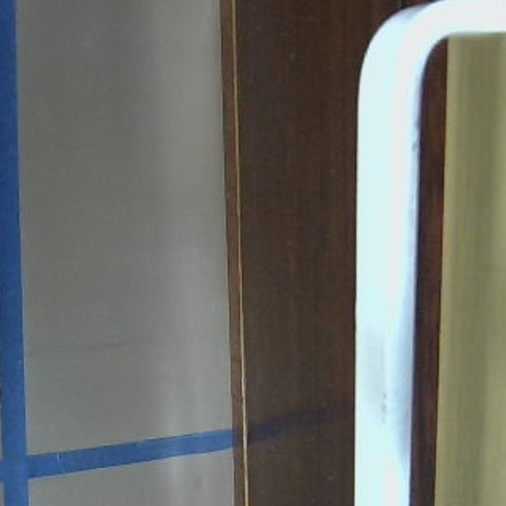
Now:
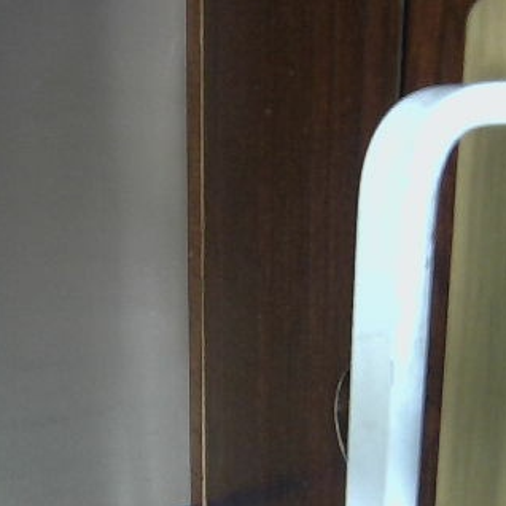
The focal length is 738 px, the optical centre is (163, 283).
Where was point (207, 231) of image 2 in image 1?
[242, 171]
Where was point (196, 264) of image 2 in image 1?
[233, 204]
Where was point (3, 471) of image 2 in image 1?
[65, 390]
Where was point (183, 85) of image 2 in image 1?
[219, 40]
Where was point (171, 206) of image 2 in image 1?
[209, 151]
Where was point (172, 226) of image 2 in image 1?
[211, 170]
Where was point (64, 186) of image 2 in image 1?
[113, 134]
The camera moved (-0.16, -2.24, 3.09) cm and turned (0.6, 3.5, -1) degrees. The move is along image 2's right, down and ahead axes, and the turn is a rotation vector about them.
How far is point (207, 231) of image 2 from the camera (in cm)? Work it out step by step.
In image 1: (242, 171)
Lens distortion: small
Corrected for the turn = (242, 171) rotated by (-0.6, -3.5, 1) degrees = (198, 180)
Shift in y = 180 - 231 = -51 px
Pixels from centre = 180 - 283 = -103 px
Depth = (focal length × move down - pixels from centre × move ahead) / shift = (738 × (-2.24) - (-103) × 3.09) / (-51) = (-1653.12 - (-318.27)) / (-51) = -1334.85 / (-51) = 26.2 cm
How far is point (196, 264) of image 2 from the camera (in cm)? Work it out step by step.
In image 1: (233, 204)
Lens distortion: small
Corrected for the turn = (233, 204) rotated by (-0.6, -3.5, 1) degrees = (189, 213)
Shift in y = 213 - 264 = -51 px
Pixels from centre = 213 - 283 = -70 px
Depth = (focal length × move down - pixels from centre × move ahead) / shift = (738 × (-2.24) - (-70) × 3.09) / (-51) = (-1653.12 - (-216.3)) / (-51) = -1436.82 / (-51) = 28.2 cm
